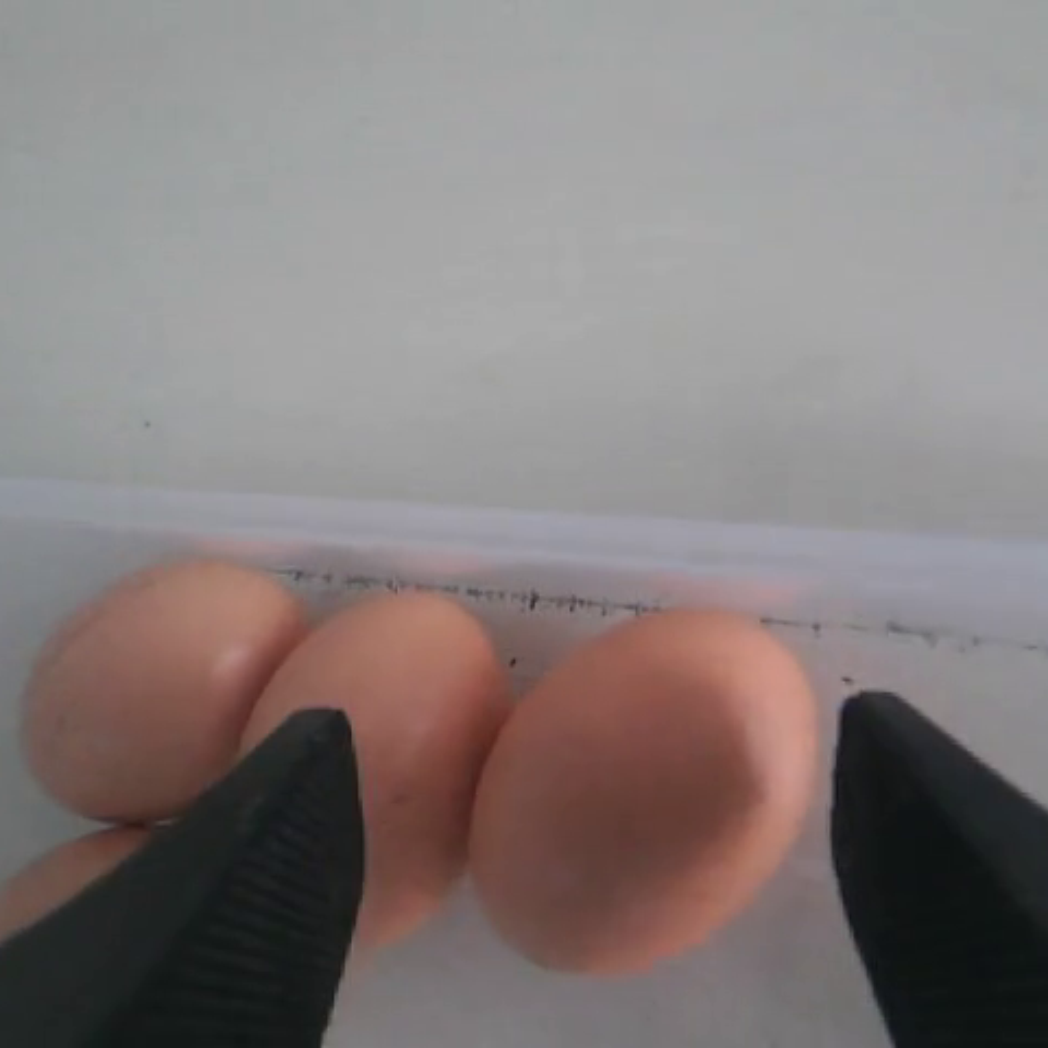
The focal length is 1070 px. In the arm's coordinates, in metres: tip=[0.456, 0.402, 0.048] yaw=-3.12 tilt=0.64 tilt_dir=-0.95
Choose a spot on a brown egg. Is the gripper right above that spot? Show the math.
Brown egg: at (642, 798)
Going straight down, the gripper lands at: (657, 765)
Offset right in the picture ~ -0.002 m
Offset up in the picture ~ -0.005 m
Picture right, in the arm's axes = (cos(yaw), sin(yaw)) = (cos(-3.12), sin(-3.12)) = (-1.000, -0.022)
Picture up, in the arm's axes = (-sin(yaw), cos(yaw)) = (0.022, -1.000)
Move = offset right * picture right + offset up * picture up = -0.002 * (-1.000, -0.022) + (-0.005) * (0.022, -1.000) = (0.002, 0.005) m
Goal = tip + move = (0.456, 0.402) + (0.002, 0.005) = (0.458, 0.407) m
Distance to move = sqrt(0.002**2 + 0.005**2) = 0.005 m
Lined up (within 0.02 m)? 0.005 < 0.02, so yes
